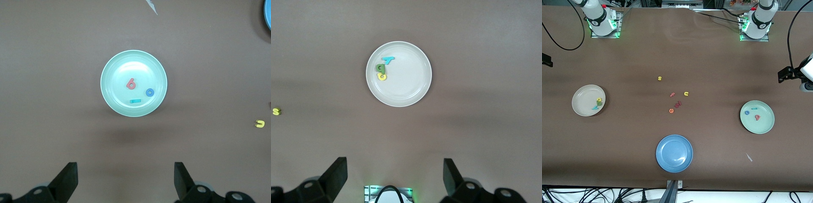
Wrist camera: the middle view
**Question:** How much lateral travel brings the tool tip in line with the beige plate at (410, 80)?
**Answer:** 2.5 cm right.

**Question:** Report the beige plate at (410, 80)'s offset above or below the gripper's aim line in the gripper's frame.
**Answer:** 8.5 cm up.

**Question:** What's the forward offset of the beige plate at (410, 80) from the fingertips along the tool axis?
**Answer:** Approximately 36.4 cm.

